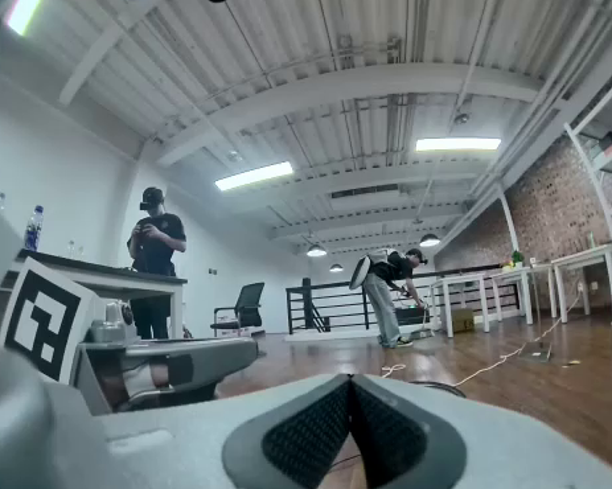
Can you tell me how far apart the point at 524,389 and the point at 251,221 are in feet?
17.569

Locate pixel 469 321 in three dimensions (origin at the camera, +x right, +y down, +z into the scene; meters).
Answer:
(2.246, 1.039, 2.023)

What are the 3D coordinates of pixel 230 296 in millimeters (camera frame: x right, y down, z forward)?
(-1540, 1006, 3931)

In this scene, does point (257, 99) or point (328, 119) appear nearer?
point (257, 99)

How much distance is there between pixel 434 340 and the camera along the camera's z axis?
1884 millimetres

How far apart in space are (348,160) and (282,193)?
1.400m

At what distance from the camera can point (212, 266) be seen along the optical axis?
12.046ft

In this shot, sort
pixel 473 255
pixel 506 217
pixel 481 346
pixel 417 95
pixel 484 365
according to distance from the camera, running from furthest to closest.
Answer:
pixel 473 255 → pixel 506 217 → pixel 417 95 → pixel 481 346 → pixel 484 365

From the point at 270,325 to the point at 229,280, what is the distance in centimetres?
175.4

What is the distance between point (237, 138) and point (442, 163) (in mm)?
3460

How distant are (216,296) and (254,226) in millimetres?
2098

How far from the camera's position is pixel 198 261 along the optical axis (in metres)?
3.407

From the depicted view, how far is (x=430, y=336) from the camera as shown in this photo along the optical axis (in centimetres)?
209.6

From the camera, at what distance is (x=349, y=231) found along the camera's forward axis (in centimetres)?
597.4

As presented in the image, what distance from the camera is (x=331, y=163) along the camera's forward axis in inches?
134.68

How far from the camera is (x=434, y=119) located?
7.523 ft

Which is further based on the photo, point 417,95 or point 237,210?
point 237,210

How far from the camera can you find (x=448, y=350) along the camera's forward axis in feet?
4.514

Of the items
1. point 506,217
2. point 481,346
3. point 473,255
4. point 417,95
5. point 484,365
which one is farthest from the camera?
point 473,255

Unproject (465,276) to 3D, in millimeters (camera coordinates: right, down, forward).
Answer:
(1956, 354, 1931)

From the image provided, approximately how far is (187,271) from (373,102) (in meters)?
3.632

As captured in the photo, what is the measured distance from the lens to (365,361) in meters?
1.585
